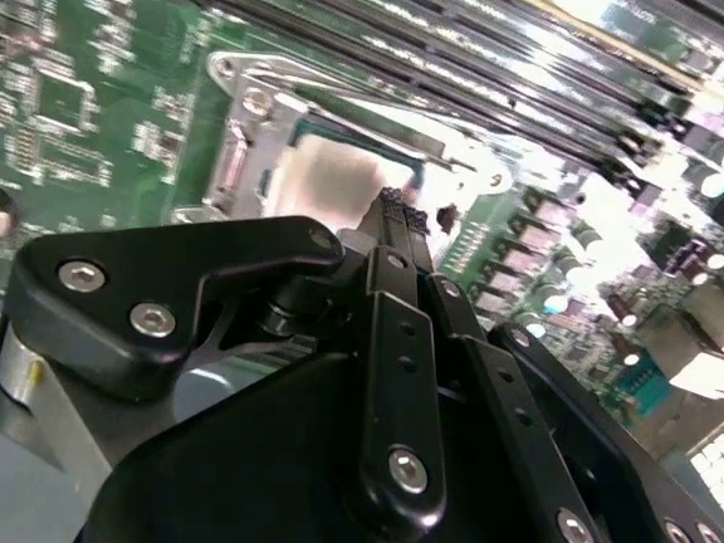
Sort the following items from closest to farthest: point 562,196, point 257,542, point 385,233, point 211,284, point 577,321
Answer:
1. point 257,542
2. point 211,284
3. point 385,233
4. point 562,196
5. point 577,321

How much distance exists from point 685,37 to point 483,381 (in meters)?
0.127

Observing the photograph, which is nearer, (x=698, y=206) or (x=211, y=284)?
(x=211, y=284)

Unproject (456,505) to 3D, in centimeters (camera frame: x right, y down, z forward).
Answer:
(1.3, 3.3, 7.0)

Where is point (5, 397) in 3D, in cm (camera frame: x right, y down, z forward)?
(-5.5, 2.0, 7.6)

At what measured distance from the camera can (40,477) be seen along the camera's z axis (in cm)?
23.9

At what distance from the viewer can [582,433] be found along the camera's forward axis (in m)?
0.099

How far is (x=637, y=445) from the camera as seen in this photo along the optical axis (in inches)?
3.83

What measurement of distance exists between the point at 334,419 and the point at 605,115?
0.133 metres

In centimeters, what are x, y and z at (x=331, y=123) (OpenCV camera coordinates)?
(-0.9, -4.5, 15.2)

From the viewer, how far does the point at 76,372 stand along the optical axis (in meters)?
0.069

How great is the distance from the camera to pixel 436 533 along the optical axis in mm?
65

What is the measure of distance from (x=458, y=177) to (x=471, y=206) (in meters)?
0.015

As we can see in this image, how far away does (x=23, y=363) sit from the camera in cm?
7.2

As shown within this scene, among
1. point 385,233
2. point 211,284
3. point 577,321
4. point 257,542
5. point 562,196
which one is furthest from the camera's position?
point 577,321

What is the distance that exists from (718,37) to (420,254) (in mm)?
104

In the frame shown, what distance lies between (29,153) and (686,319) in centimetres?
24.6

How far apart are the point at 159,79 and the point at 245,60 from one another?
0.028 meters

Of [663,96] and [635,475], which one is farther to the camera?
[663,96]

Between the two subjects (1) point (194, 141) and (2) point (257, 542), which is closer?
(2) point (257, 542)

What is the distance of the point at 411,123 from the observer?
0.156 metres

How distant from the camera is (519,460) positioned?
73 mm

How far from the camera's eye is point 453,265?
0.620 ft
